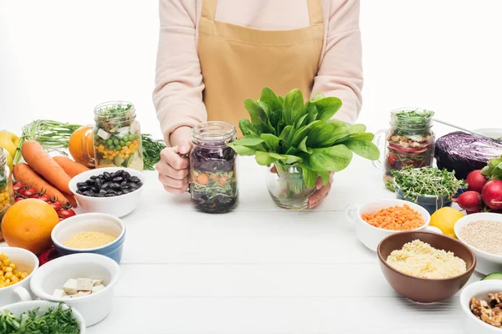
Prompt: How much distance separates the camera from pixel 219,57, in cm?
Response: approx. 188 cm

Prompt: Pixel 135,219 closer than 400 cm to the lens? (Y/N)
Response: Y

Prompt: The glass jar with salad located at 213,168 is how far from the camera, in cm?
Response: approx. 152 cm

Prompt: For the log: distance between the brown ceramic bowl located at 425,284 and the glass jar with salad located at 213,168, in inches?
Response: approx. 16 in

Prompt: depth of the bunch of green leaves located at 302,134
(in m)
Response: approx. 1.47 m

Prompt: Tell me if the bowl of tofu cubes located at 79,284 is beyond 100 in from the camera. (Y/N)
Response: N

